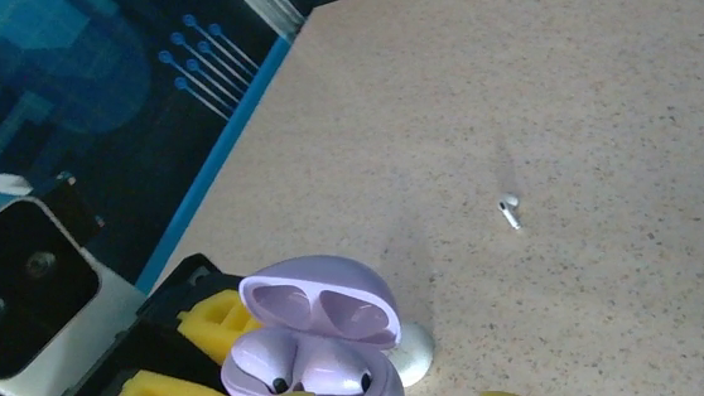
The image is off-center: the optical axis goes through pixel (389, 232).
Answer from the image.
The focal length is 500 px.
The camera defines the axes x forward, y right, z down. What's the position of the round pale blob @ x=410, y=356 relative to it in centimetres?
(36.6, 1.6, 9.2)

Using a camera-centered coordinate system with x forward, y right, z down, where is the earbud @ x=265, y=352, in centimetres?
(12.3, -3.1, 3.0)

